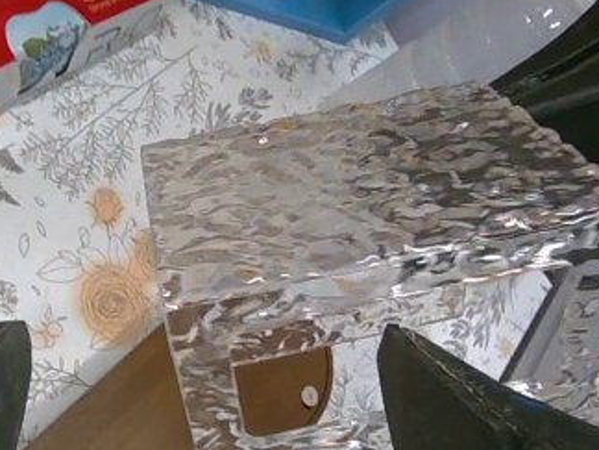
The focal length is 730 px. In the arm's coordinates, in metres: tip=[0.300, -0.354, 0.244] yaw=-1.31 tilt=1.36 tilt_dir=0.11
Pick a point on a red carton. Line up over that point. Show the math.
Red carton: at (23, 34)
Going straight down, the gripper lands at: (204, 340)
Gap right in the image ≈ -0.001 m
Gap up in the image ≈ 0.197 m
Image right, in the arm's axes = (cos(yaw), sin(yaw)) = (cos(-1.31), sin(-1.31)) = (0.258, -0.966)
Image up, in the arm's axes = (-sin(yaw), cos(yaw)) = (0.966, 0.258)
Move = gap right × image right + gap up × image up = -0.001 × (0.258, -0.966) + 0.197 × (0.966, 0.258) = (0.190, 0.052) m
Target = tip + move = (0.300, -0.354) + (0.190, 0.052) = (0.490, -0.302) m
Distance to move = √(0.190² + 0.052²) = 0.197 m
Lined up before the move (within 0.02 m)? 0.197 ≥ 0.02, so no
